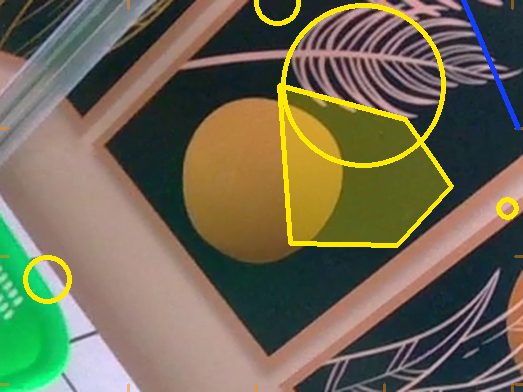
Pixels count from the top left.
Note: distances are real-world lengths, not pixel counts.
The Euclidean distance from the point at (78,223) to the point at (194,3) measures 11.2 in.
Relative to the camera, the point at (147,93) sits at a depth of 30.0 in.
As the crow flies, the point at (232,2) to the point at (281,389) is 16.6 in.
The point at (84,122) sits 30.8 in from the camera.
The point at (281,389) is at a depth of 28.1 in.
